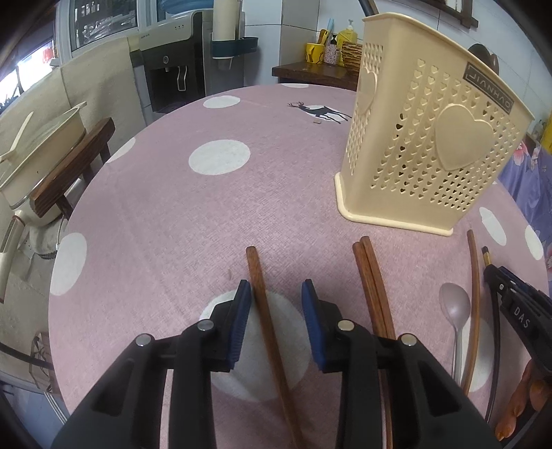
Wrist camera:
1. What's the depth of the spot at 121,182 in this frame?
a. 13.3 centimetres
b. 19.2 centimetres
b
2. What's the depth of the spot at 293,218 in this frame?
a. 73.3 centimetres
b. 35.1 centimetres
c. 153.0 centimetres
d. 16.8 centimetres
d
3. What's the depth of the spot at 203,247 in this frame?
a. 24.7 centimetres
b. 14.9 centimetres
b
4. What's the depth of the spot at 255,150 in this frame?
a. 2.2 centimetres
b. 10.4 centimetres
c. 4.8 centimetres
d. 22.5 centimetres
d
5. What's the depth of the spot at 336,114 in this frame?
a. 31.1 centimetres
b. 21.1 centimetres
a
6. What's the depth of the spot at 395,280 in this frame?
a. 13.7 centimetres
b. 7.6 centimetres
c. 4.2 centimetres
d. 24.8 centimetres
a
